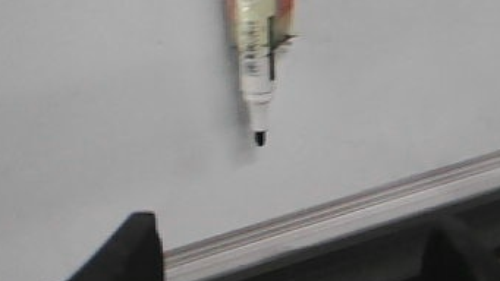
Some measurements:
Where is the whiteboard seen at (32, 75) left-right relative to the gripper fingers, and how far, in m?
Answer: Left: 0.106 m.
Would the whiteboard remain out ahead of the end effector after it moves 0.07 m forward? Return a boolean.
Answer: True
